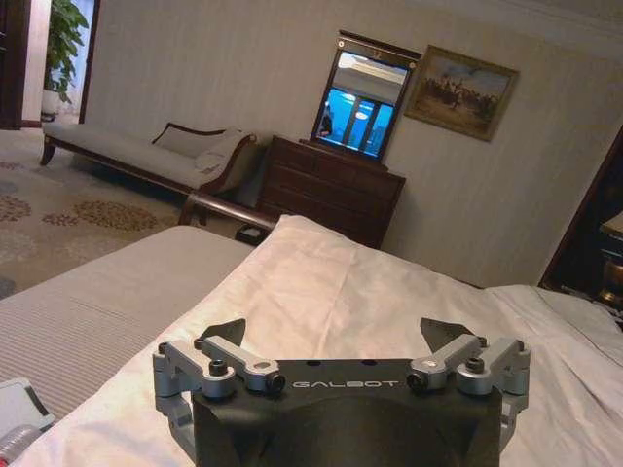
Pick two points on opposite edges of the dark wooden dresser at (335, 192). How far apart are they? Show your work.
Real size ≈ 110.5 cm
Opposite edges: (267, 171), (392, 211)
Size in pixels = √((392 − 267)² + (211 − 171)²) = 131 px
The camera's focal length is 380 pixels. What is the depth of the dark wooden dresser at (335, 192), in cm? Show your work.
Depth = focal length × real size ÷ size in pixels = 380 × 110.5 ÷ 131 = 320.5 cm
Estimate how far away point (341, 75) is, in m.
3.427
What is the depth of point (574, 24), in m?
3.105
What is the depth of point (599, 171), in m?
3.269
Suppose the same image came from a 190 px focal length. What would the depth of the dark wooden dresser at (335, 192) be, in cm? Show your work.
Depth = focal length × real size ÷ size in pixels = 190 × 110.5 ÷ 131 = 160.3 cm
